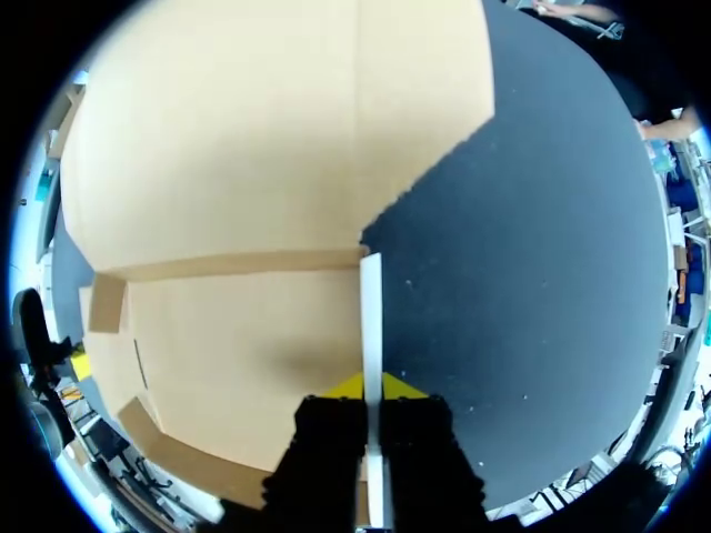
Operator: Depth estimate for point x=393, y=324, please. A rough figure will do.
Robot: 111 mm
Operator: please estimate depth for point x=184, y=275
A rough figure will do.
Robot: 109 mm
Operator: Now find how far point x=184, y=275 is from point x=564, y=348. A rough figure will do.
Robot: 251 mm
